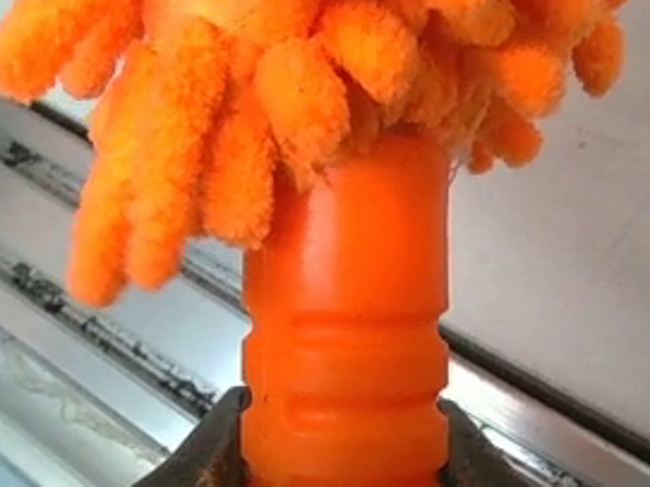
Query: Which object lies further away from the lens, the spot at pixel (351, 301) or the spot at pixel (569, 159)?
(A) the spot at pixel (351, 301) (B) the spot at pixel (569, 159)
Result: (B)
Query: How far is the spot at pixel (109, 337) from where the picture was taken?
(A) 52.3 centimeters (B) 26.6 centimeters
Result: (B)
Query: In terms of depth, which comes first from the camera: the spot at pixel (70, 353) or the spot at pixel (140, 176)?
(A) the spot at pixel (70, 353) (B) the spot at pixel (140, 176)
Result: (B)
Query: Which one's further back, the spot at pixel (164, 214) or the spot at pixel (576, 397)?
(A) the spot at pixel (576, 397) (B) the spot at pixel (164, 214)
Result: (A)
